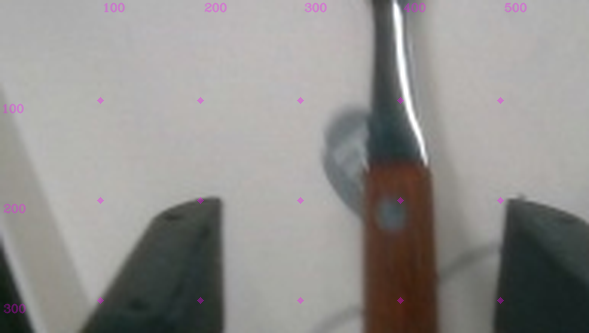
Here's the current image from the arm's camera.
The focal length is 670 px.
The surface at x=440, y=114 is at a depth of 14.1 cm.
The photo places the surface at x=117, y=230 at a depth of 16.6 cm.
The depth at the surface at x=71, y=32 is 18.9 cm.
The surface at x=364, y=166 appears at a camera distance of 14.4 cm.
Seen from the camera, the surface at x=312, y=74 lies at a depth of 15.6 cm.
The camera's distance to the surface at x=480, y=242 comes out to 13.1 cm.
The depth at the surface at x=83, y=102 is 18.0 cm.
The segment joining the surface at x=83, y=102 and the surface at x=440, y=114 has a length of 9.6 cm.
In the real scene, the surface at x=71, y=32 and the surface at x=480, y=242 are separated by 12.6 cm, point to point.
